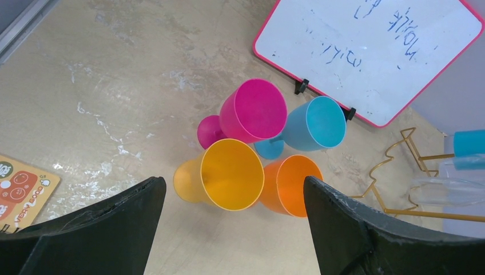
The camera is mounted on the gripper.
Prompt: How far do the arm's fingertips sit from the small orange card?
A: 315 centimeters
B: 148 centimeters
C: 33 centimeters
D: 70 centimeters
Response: C

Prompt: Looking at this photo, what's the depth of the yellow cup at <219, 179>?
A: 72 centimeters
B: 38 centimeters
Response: B

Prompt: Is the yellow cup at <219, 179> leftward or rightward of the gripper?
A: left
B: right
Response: A

